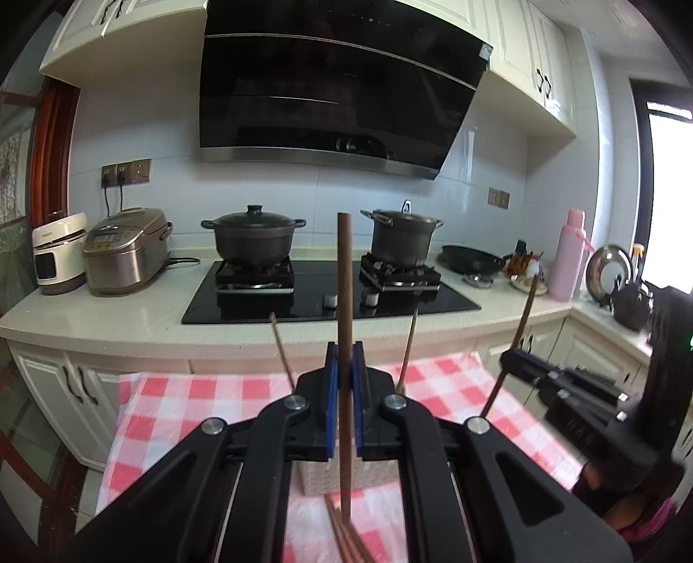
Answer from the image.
Question: I need to know which of the point at x=192, y=212 and the point at x=291, y=109 is farther from the camera.
Answer: the point at x=192, y=212

Question: Straight-line distance, the point at x=513, y=101 to the point at x=291, y=109? Roughly is fine.
Answer: approx. 940mm

Question: Relative to the camera, is the point at x=548, y=334 nearer than the point at x=469, y=79? Yes or no?
Answer: no

